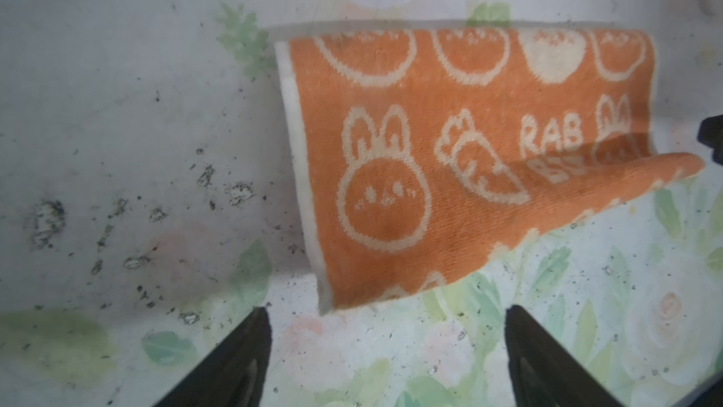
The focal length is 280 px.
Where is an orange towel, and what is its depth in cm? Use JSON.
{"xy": [465, 139], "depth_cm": 16.6}
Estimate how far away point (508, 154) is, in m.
0.17
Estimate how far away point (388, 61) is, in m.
0.14
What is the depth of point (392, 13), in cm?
16.6
